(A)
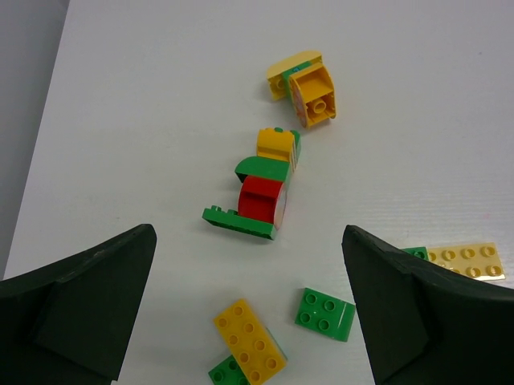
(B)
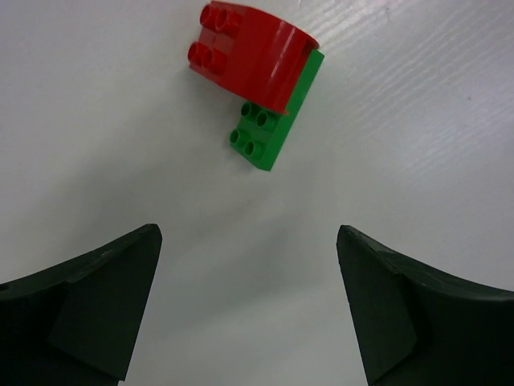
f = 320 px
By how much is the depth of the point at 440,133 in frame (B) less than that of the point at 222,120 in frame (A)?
0.174m
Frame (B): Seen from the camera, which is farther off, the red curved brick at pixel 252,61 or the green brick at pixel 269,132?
the green brick
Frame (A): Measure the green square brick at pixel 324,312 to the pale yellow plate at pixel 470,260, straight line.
0.134m
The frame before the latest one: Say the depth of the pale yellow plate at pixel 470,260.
0.267m
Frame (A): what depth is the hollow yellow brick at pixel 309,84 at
0.302m
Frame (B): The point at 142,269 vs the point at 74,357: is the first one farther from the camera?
yes
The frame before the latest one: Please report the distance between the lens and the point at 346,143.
0.328m
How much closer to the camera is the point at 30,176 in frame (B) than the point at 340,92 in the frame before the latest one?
0.151m
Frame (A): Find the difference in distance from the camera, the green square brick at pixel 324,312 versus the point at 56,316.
0.183m
